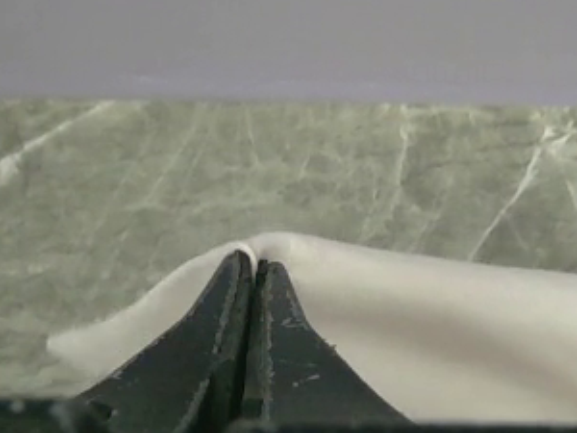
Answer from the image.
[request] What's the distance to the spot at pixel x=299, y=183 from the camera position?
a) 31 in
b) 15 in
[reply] b
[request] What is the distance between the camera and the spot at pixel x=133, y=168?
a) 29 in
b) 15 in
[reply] b
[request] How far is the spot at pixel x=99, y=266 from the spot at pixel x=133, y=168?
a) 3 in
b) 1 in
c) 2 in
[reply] c
